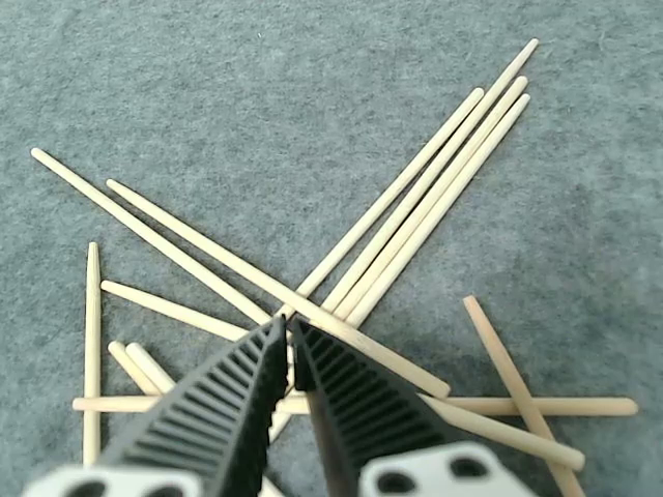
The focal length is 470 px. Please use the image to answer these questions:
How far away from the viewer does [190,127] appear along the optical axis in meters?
0.219

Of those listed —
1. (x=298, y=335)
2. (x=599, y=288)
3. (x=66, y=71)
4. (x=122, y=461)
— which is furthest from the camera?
(x=66, y=71)

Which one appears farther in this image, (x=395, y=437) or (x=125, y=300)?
(x=125, y=300)

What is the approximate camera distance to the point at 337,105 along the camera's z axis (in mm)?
214

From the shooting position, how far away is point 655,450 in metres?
0.146

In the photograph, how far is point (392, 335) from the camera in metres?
0.167

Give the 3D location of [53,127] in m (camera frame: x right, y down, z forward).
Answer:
(-0.132, -0.057, 0.232)

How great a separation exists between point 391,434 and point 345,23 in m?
0.210

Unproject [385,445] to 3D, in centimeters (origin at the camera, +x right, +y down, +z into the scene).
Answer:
(1.1, 3.5, 8.3)

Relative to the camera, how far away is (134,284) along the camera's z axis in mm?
185

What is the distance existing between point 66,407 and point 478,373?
0.472ft

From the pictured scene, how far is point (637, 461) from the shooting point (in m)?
0.145

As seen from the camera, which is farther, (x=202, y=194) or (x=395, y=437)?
(x=202, y=194)

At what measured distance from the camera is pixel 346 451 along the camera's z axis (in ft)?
0.269

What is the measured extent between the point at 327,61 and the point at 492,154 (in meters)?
0.091

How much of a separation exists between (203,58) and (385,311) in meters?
0.160

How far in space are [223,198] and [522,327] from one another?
126 millimetres

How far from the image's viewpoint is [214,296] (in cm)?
17.8

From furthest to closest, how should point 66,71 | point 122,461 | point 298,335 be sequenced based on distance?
point 66,71, point 298,335, point 122,461

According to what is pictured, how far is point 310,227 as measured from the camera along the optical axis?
0.187m

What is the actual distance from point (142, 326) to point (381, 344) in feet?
0.292

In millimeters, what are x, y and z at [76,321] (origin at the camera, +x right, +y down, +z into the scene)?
(-94, 30, 181)
